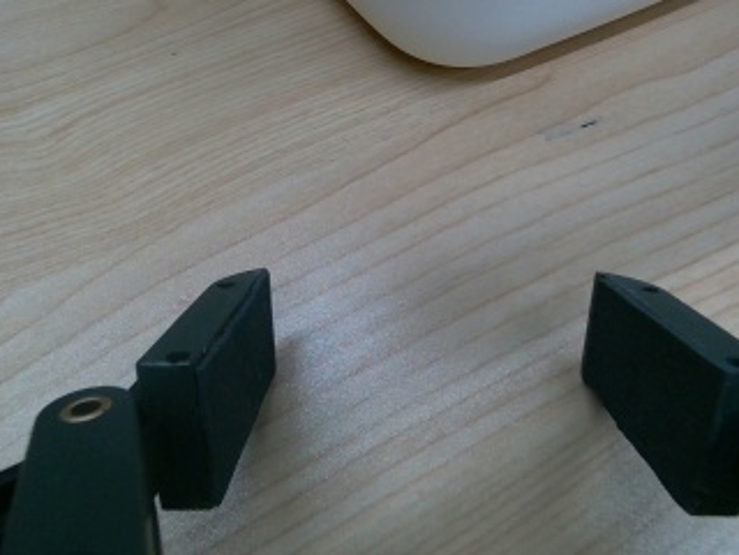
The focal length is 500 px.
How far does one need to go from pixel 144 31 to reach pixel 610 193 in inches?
5.98

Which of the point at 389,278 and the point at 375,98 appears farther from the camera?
the point at 375,98

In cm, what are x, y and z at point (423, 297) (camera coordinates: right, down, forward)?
(1.3, 0.5, 11.7)

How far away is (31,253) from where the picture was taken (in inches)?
4.85

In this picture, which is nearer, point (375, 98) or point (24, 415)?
point (24, 415)

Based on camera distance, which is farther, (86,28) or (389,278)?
(86,28)

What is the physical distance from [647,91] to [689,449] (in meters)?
0.122

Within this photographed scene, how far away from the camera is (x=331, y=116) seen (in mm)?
144

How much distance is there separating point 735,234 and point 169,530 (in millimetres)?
144

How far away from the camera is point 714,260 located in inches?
4.71

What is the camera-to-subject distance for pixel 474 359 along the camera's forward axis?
0.109 meters

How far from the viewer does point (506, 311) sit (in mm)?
114

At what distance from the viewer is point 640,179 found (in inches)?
5.21

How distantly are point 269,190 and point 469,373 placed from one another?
6.9cm

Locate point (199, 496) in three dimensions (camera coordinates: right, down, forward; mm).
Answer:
(-23, 29, 68)

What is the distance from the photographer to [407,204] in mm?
129

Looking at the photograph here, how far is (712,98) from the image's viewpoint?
147 mm
